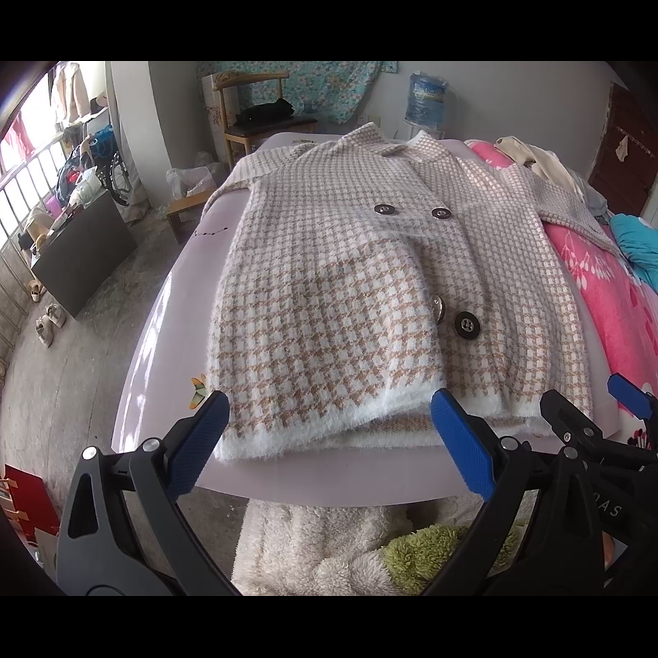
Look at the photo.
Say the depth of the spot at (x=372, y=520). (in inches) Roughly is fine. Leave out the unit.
6
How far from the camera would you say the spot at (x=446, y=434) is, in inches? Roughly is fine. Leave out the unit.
4
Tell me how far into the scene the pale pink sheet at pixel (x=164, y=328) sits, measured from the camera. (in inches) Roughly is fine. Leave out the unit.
9
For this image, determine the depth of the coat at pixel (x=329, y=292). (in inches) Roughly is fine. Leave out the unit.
9
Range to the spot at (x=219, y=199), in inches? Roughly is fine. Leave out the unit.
14
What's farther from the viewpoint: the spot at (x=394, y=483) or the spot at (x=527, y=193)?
spot at (x=527, y=193)
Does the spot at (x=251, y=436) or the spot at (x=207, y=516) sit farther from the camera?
spot at (x=207, y=516)
